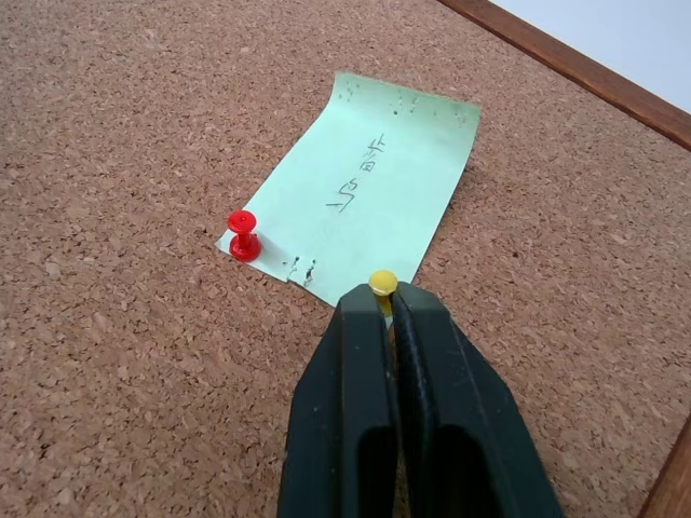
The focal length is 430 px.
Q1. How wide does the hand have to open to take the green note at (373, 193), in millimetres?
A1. Around 51 millimetres across.

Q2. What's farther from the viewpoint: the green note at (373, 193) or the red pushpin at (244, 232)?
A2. The farther one is the green note.

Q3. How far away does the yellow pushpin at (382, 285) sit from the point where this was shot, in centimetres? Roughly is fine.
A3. It's roughly 10 centimetres from the lens.

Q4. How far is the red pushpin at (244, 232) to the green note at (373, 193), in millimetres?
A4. Somewhere around 44 millimetres.

